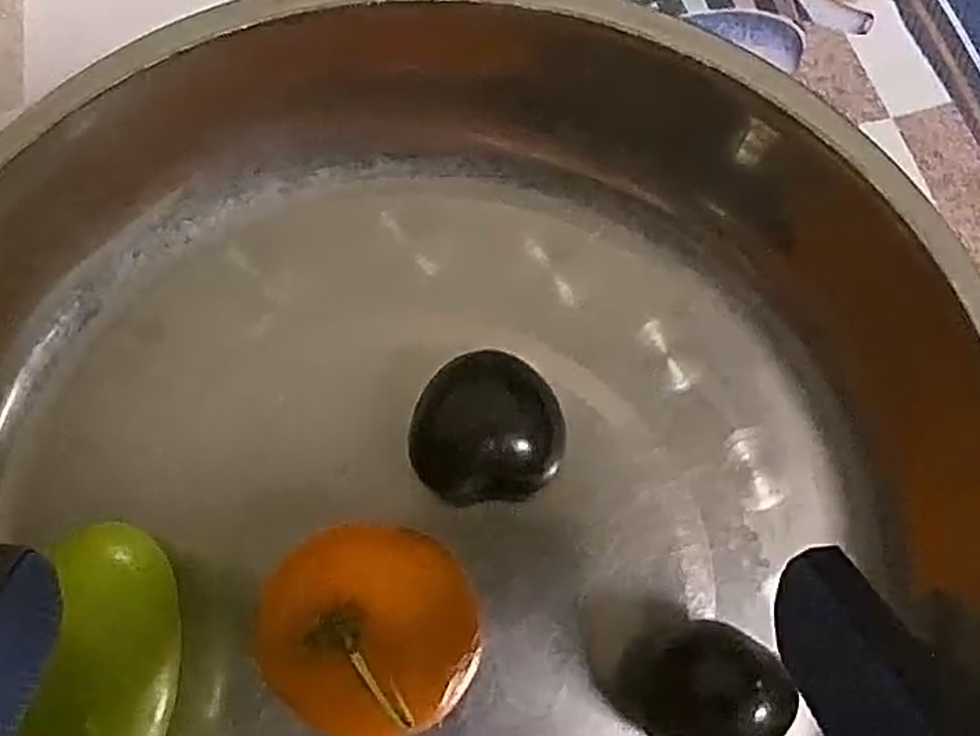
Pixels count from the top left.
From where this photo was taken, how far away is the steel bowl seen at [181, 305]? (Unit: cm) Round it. ~17 centimeters
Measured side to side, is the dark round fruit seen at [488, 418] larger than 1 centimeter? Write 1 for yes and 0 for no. 1
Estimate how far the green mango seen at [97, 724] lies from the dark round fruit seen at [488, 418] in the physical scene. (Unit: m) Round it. ~0.09 meters
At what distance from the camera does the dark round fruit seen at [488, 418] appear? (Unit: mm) ~141 millimeters
